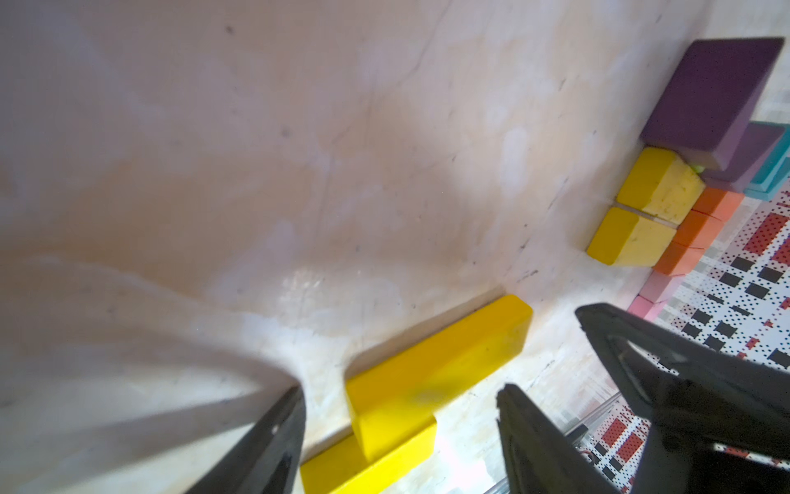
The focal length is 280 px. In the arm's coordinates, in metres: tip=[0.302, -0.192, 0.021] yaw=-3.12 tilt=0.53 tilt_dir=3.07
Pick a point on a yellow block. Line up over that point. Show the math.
Yellow block: pixel (396, 393)
Going straight down, the gripper lands at: (399, 401)
Error right in the picture ≈ -0.001 m
Error up in the picture ≈ 0.004 m
Picture right, in the arm's axes = (cos(yaw), sin(yaw)) = (cos(-3.12), sin(-3.12)) = (-1.000, -0.022)
Picture up, in the arm's axes = (-sin(yaw), cos(yaw)) = (0.022, -1.000)
Move = error right × picture right + error up × picture up = -0.001 × (-1.000, -0.022) + 0.004 × (0.022, -1.000) = (0.001, -0.004) m
Goal = tip + move = (0.302, -0.192) + (0.001, -0.004) = (0.303, -0.196) m
Distance to move = √(0.001² + (-0.004)²) = 0.004 m
Lined up before the move (within 0.02 m)? 0.004 < 0.02, so yes
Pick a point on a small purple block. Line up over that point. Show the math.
Small purple block: pixel (698, 122)
Going straight down, the gripper lands at: (399, 401)
Error right in the picture ≈ 0.137 m
Error up in the picture ≈ 0.075 m
Picture right, in the arm's axes = (cos(yaw), sin(yaw)) = (cos(-3.12), sin(-3.12)) = (-1.000, -0.022)
Picture up, in the arm's axes = (-sin(yaw), cos(yaw)) = (0.022, -1.000)
Move = error right × picture right + error up × picture up = 0.137 × (-1.000, -0.022) + 0.075 × (0.022, -1.000) = (-0.135, -0.078) m
Goal = tip + move = (0.302, -0.192) + (-0.135, -0.078) = (0.167, -0.270) m
Distance to move = √((-0.135)² + (-0.078)²) = 0.156 m
Lined up before the move (within 0.02 m)? 0.156 ≥ 0.02, so no
